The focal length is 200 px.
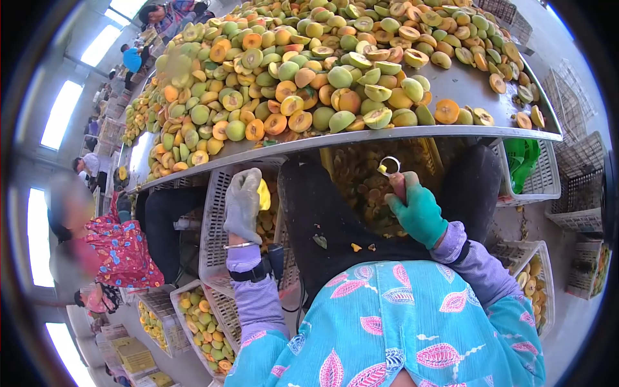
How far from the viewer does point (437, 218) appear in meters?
0.27

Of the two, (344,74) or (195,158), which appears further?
(195,158)

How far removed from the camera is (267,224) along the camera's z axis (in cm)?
77.6

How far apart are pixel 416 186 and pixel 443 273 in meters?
0.14

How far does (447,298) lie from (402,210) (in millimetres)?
157

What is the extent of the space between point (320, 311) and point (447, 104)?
0.47 m

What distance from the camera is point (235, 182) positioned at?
1.168ft

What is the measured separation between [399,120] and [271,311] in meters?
0.45

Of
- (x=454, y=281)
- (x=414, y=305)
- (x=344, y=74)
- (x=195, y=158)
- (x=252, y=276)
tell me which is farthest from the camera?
(x=195, y=158)

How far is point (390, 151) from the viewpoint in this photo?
1.954ft

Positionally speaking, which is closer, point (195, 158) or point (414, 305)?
point (414, 305)

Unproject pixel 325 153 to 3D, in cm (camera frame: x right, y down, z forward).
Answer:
(2.9, -14.0, 58.7)

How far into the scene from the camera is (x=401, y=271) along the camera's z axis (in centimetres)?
25.2

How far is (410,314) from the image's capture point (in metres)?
0.18

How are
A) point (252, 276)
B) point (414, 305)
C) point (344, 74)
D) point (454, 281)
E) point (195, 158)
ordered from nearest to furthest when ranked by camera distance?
point (414, 305) → point (454, 281) → point (252, 276) → point (344, 74) → point (195, 158)

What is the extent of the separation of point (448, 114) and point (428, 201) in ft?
0.73

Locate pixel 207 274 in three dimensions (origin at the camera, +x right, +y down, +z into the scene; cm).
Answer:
(-43.8, 30.1, 67.3)

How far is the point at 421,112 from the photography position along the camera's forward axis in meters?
0.34

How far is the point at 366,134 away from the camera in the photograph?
370mm

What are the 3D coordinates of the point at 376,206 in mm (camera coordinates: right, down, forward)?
(170, 20, 540)

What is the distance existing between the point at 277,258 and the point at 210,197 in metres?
0.48

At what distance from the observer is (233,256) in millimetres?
307

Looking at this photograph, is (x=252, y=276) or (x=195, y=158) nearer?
(x=252, y=276)
